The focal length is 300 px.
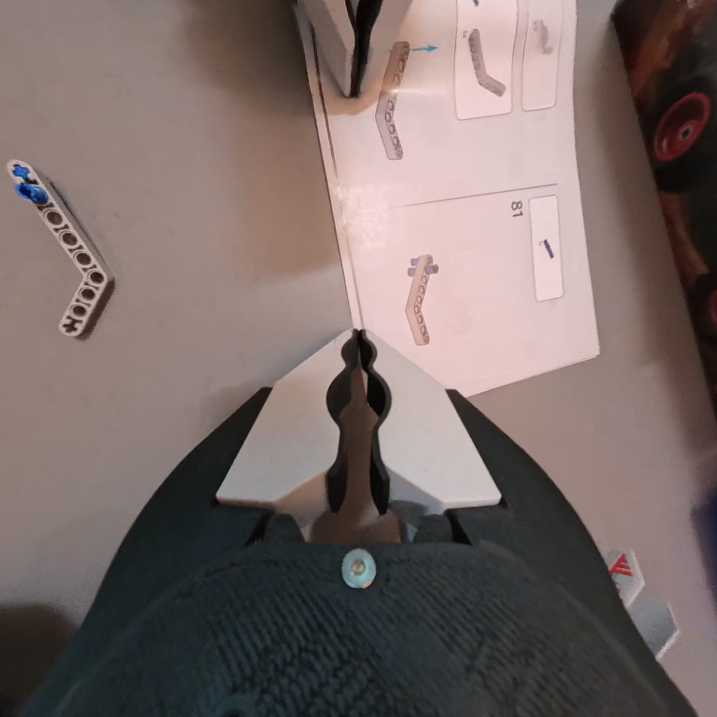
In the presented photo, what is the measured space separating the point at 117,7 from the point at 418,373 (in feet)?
0.616

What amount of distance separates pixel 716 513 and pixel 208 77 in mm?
401

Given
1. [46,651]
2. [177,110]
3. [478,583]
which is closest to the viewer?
[478,583]

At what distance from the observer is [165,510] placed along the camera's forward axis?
6.2 centimetres

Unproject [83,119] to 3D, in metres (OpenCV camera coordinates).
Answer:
(-0.114, -0.099, 0.124)

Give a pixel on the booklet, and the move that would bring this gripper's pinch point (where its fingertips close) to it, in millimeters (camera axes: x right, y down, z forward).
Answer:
(465,232), offset (55, -50, 1)

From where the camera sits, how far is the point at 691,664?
0.233 meters

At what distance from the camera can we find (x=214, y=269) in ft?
0.461

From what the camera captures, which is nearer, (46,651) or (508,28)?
(508,28)

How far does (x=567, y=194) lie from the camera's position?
15.9 centimetres

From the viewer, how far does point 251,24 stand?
0.129 m

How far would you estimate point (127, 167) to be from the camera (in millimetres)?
129

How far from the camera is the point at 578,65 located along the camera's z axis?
152 millimetres

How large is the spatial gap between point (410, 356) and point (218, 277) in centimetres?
10.3

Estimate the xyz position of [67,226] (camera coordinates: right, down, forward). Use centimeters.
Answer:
(-11.7, -5.3, 12.1)

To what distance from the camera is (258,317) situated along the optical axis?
147 millimetres

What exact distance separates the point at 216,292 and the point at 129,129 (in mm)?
74

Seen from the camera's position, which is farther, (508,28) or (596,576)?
(508,28)
